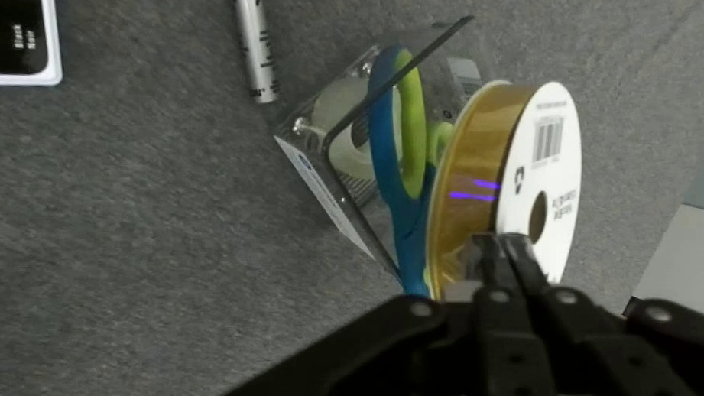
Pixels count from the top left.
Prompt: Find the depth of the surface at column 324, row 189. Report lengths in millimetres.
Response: ~286 mm

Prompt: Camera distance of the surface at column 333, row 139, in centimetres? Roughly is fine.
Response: ~24 cm

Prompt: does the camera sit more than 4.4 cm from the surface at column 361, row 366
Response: Yes

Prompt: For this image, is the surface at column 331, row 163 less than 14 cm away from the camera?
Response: No

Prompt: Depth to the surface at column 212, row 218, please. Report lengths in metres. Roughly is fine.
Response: ~0.30 m

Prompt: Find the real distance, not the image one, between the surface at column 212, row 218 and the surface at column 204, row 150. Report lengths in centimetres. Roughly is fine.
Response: ~4 cm

